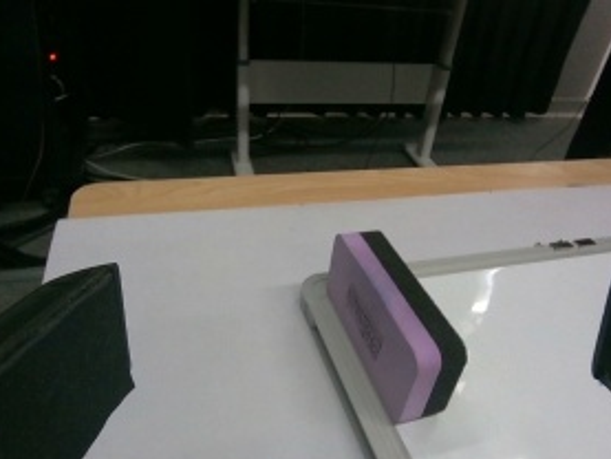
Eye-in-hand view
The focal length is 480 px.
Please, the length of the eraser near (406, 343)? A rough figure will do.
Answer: 11 centimetres
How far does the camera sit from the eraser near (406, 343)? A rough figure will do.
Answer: 22 centimetres
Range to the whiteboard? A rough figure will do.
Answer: 23 centimetres
